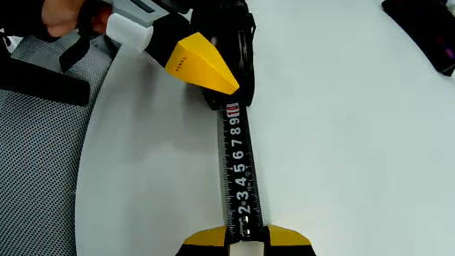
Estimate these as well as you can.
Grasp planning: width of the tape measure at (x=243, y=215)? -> Approx. 0.9 in.
